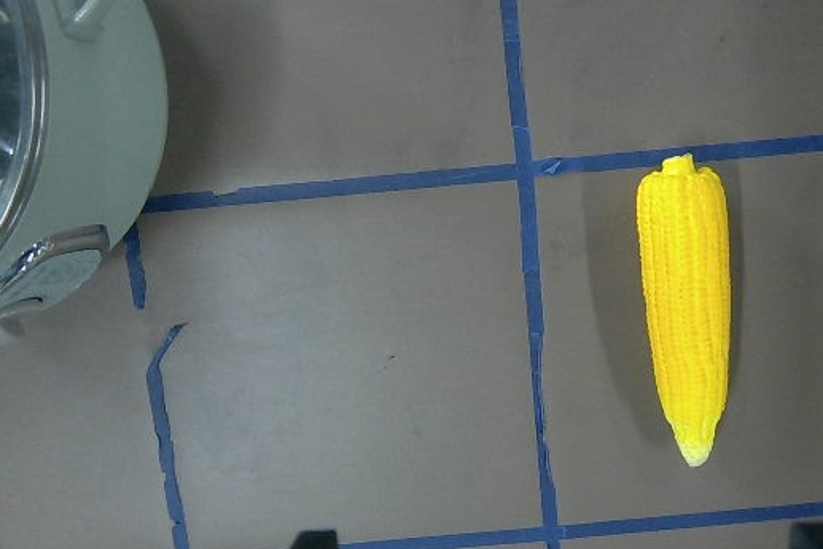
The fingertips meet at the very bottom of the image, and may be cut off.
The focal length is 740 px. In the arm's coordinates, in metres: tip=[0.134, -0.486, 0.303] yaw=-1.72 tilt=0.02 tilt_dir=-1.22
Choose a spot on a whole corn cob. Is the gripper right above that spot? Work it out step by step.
Whole corn cob: pixel (680, 199)
Where the gripper would land: (520, 323)
Error right in the picture: about 0.089 m
Error up in the picture: about 0.075 m
Picture right, in the arm's axes = (cos(yaw), sin(yaw)) = (cos(-1.72), sin(-1.72)) = (-0.149, -0.989)
Picture up, in the arm's axes = (-sin(yaw), cos(yaw)) = (0.989, -0.149)
Move = error right * picture right + error up * picture up = 0.089 * (-0.149, -0.989) + 0.075 * (0.989, -0.149) = (0.061, -0.099) m
Goal = tip + move = (0.134, -0.486) + (0.061, -0.099) = (0.195, -0.585) m
Distance to move = sqrt(0.061^2 + (-0.099)^2) = 0.116 m
Lined up (within 0.02 m)? 0.116 >= 0.02, so no
